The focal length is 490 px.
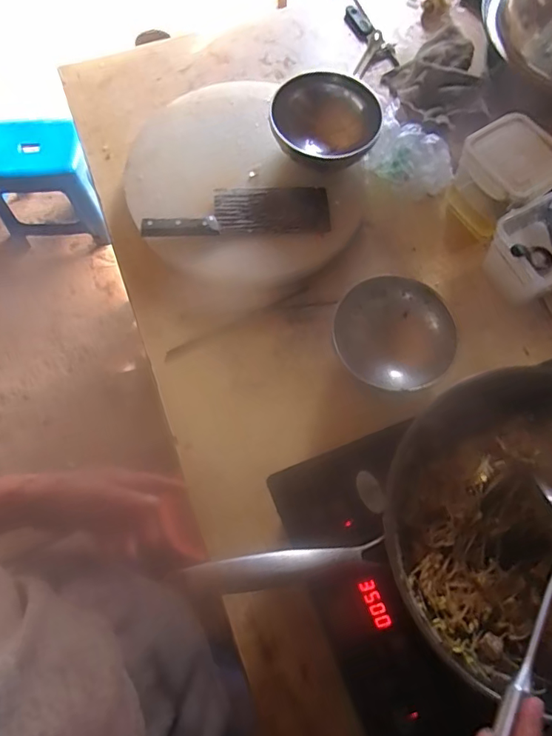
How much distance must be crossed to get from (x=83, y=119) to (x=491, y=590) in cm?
97.1

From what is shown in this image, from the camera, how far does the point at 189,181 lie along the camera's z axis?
2.570ft

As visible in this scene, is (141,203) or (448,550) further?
(141,203)

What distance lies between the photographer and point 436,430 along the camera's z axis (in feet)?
1.78

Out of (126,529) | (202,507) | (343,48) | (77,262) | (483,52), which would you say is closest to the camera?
(126,529)

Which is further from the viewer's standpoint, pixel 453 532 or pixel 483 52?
pixel 483 52

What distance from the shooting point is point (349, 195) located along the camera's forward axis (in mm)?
794

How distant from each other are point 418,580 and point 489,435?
0.18 m

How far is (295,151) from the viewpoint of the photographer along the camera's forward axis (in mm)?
732

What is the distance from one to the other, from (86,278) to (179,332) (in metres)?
1.13

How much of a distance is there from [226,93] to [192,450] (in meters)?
0.63

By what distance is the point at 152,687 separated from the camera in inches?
16.28

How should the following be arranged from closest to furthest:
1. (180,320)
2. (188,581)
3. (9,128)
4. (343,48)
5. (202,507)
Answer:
(188,581)
(202,507)
(180,320)
(343,48)
(9,128)

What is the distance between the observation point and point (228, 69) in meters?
0.93

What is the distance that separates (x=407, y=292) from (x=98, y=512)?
498 millimetres

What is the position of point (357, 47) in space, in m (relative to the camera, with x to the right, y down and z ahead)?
(0.162, -0.642, 0.979)

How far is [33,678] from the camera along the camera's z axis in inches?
10.92

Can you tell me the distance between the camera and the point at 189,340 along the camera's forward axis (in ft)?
2.42

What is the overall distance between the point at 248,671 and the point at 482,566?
305 mm

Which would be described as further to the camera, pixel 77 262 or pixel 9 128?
pixel 77 262

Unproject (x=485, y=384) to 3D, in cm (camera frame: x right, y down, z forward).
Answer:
(22.9, 1.8, 53.6)

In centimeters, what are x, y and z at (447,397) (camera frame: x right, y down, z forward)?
(18.6, 3.2, 53.0)

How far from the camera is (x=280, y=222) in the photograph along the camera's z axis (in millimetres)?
762
